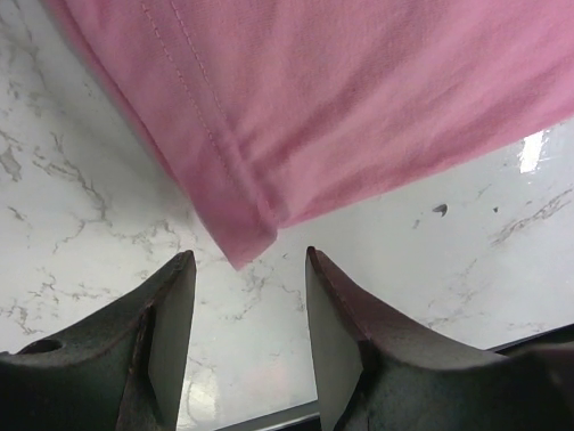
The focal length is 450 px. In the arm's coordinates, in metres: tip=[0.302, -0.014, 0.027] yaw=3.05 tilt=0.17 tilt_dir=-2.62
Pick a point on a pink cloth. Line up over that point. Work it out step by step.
Pink cloth: pixel (305, 70)
Going straight down, the gripper lands at: (243, 235)
Error right in the picture ≈ 0.019 m
Error up in the picture ≈ 0.058 m
Picture right, in the arm's axes = (cos(yaw), sin(yaw)) = (cos(3.05), sin(3.05)) = (-0.996, 0.091)
Picture up, in the arm's axes = (-sin(yaw), cos(yaw)) = (-0.091, -0.996)
Move = error right · picture right + error up · picture up = 0.019 · (-0.996, 0.091) + 0.058 · (-0.091, -0.996) = (-0.024, -0.056) m
New position = tip + move = (0.302, -0.014) + (-0.024, -0.056) = (0.278, -0.070) m
Length of the move = √((-0.024)² + (-0.056)²) = 0.061 m
Lined up before moving (within 0.02 m)? 0.061 ≥ 0.02, so no
